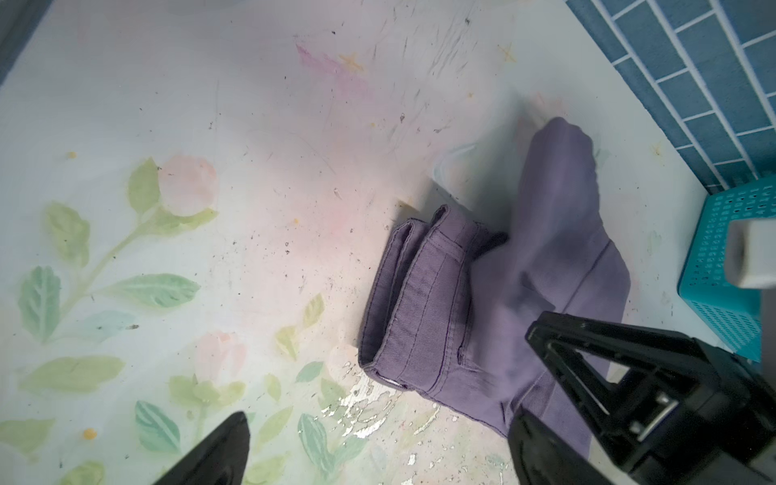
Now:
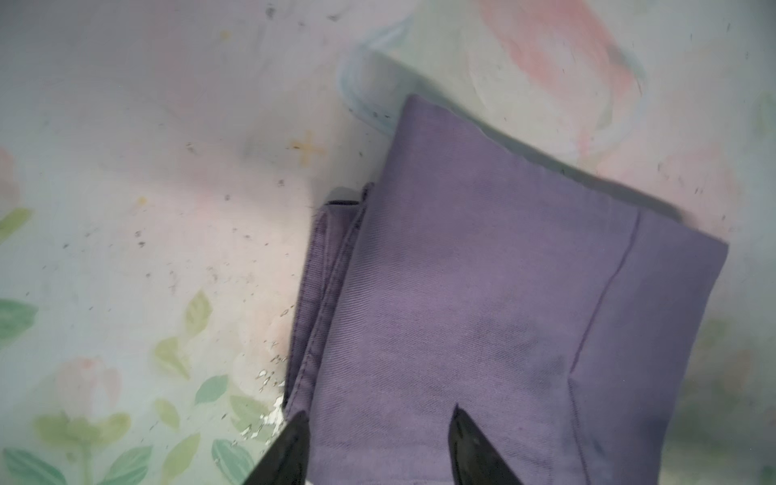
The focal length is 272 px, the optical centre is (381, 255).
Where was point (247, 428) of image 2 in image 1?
[328, 407]
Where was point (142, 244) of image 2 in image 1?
[287, 252]
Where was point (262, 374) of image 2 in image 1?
[347, 364]
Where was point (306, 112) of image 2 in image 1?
[410, 184]
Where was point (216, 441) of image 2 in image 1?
[303, 415]
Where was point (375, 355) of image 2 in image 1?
[441, 356]
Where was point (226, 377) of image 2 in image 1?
[321, 363]
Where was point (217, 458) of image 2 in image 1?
[300, 430]
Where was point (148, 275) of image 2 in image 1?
[286, 276]
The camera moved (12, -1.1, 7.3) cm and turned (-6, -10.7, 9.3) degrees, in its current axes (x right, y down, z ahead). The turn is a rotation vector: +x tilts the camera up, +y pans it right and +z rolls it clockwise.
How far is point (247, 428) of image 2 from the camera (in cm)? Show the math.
Match in image 1: (328, 407)
Lens distortion: small, but non-square pixels can throw off triangulation
Depth ≈ 20.5 cm
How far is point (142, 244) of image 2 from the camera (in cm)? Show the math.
Match in image 1: (287, 252)
Lens distortion: small
Without the rotation = (287, 252) rotated by (6, 10.7, -9.3) degrees = (339, 235)
Disparity in x = 339 - 142 = 197 px
Pixels from centre = 339 - 381 = -42 px
Depth = (focal length · move right - pixels from centre · move ahead) / disparity = (272 · 12 - (-42) · 7.3) / 197 = (3264 - (-306.6)) / 197 = 3570.6 / 197 = 18.1 cm
